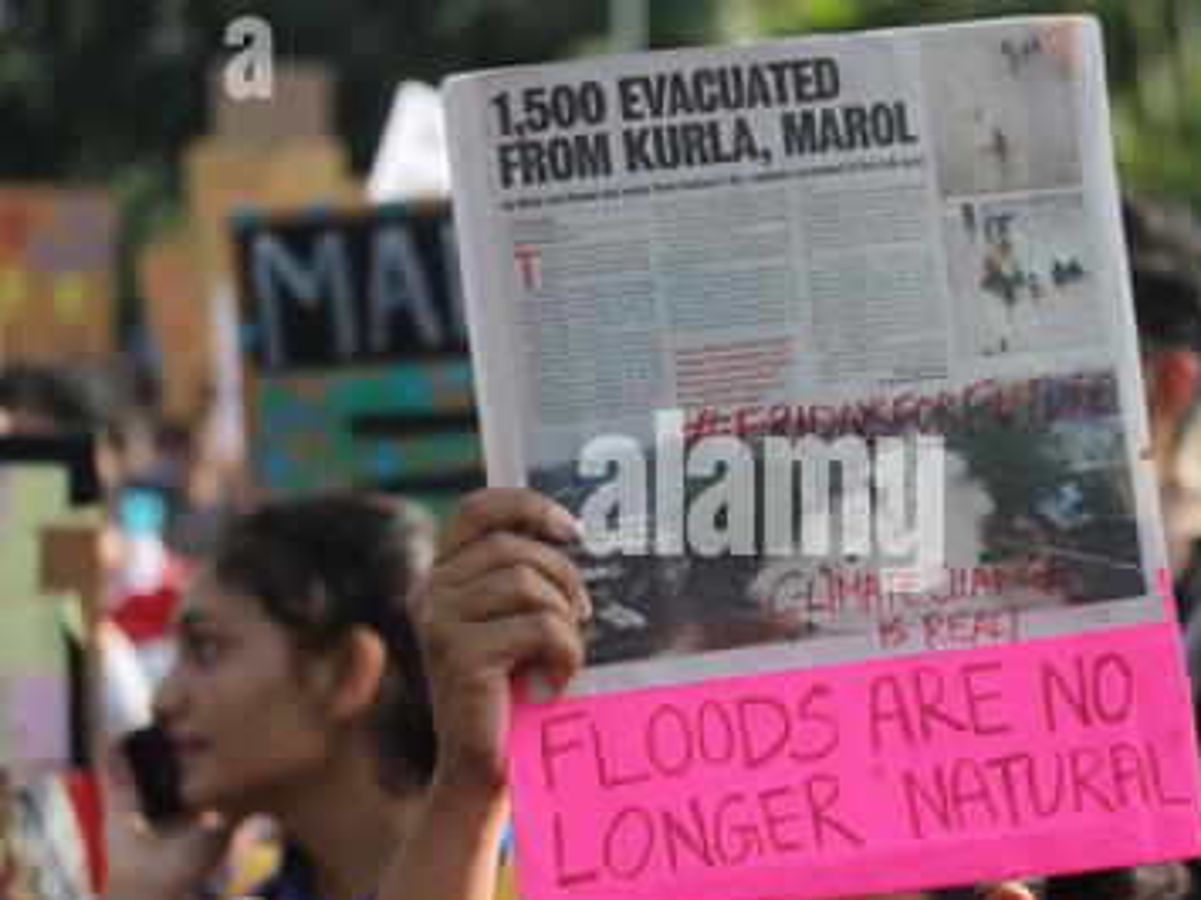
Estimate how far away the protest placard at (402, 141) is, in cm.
635.5
